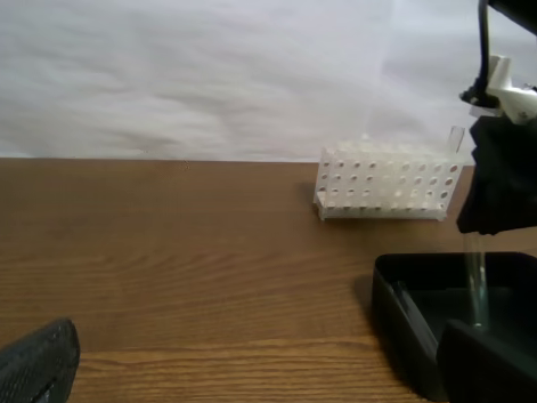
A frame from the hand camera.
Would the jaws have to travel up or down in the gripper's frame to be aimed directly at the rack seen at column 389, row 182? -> Down.
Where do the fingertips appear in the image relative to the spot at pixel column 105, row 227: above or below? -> Below.
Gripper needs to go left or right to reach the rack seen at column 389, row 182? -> Right.
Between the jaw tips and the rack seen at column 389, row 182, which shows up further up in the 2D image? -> The rack seen at column 389, row 182.
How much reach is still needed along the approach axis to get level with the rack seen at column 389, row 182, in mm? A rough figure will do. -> 375 millimeters.
